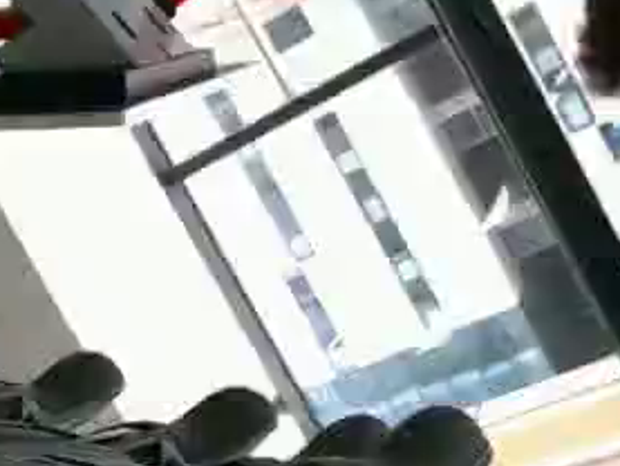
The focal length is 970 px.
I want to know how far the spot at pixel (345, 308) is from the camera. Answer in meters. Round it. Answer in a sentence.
The camera sees the spot at pixel (345, 308) at a depth of 4.3 m.
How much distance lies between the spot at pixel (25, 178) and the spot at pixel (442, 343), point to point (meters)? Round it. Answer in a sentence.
The Euclidean distance from the spot at pixel (25, 178) to the spot at pixel (442, 343) measures 1.9 m.
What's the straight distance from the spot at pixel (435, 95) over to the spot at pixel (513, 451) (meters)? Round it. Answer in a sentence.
The spot at pixel (513, 451) lies at a distance from the spot at pixel (435, 95) of about 1.5 m.
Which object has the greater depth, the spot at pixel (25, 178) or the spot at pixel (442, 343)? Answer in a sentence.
Between the spot at pixel (442, 343) and the spot at pixel (25, 178), the one that lies farther from the camera is the spot at pixel (442, 343).
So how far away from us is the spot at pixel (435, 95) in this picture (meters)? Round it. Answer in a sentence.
In this image, the depth of the spot at pixel (435, 95) is roughly 4.0 m.
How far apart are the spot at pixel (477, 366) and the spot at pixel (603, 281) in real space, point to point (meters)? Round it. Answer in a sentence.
The spot at pixel (477, 366) and the spot at pixel (603, 281) sit about 0.7 m from each other.
